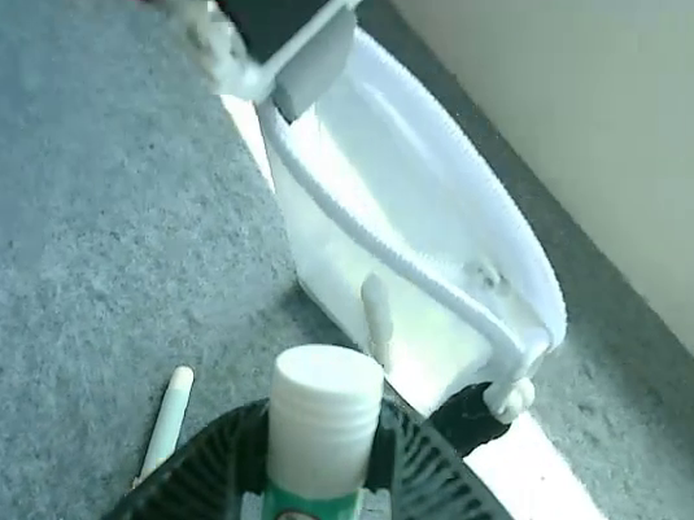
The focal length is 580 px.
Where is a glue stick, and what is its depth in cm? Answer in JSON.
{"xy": [327, 387], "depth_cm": 10.8}
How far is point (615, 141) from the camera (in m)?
0.467
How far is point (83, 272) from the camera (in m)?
0.320
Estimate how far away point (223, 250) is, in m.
0.363
